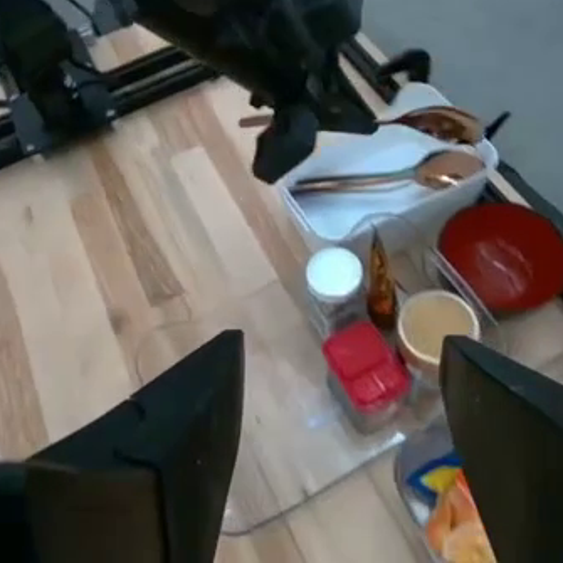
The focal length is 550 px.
Distance between end-effector fingertips and the red bowl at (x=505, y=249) (cm)? Reply in plain English. -> My estimate: 44.6cm.
